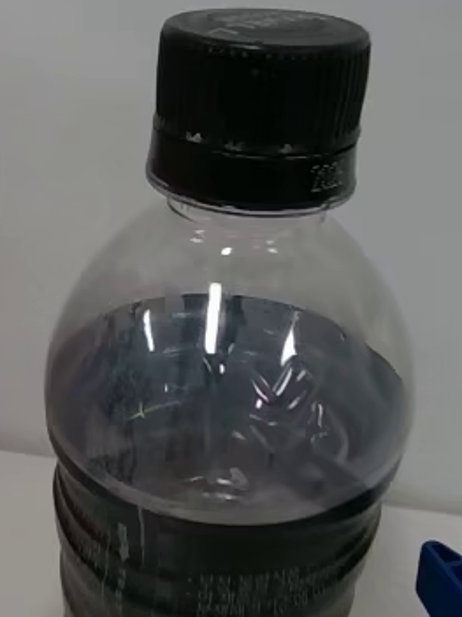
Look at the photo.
greater camera distance (the surface at (83, 4), the surface at (336, 176)):
The surface at (83, 4)
depth offset the surface at (438, 496) relative to the surface at (204, 529):
17.0cm
closer one (the surface at (345, 229), the surface at (148, 343)):
The surface at (148, 343)
spatial distance the PET bottle at (227, 508) to the surface at (148, 343):
3.0cm
